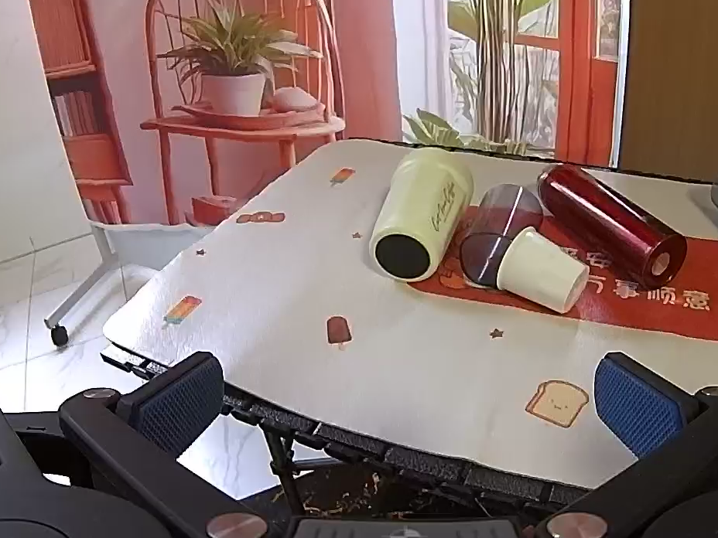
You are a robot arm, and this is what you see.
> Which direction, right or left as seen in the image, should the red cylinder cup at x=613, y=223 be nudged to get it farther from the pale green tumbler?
Right
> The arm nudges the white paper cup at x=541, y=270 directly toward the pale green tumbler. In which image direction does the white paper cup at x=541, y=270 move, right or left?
Left
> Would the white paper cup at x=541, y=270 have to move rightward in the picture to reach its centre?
No
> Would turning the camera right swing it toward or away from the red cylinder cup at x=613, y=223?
Toward
